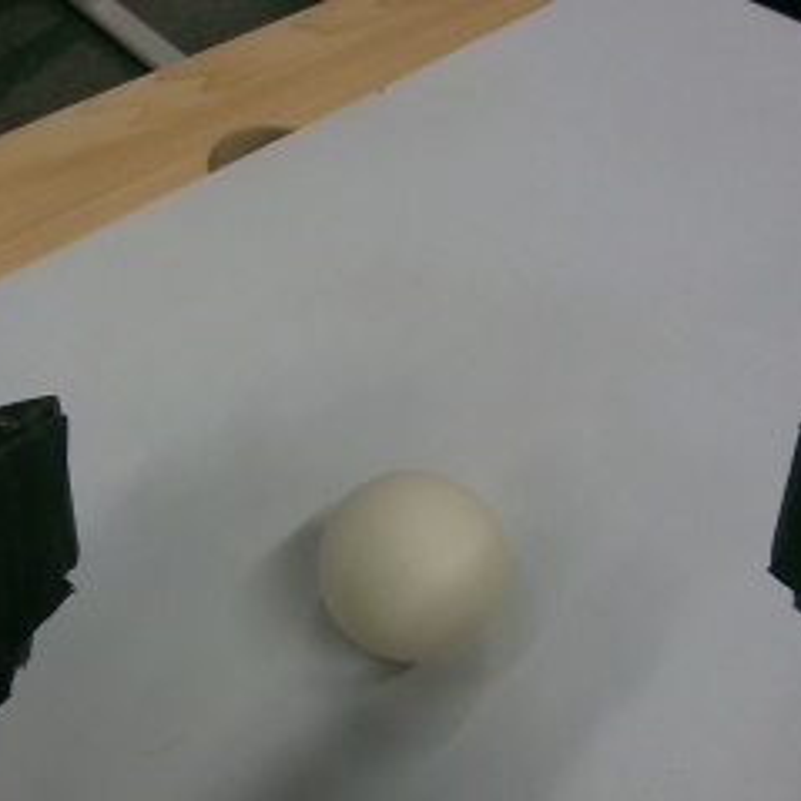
The estimated depth of the cream ball from the camera is 14 centimetres.
The estimated width of the cream ball is 4 centimetres.
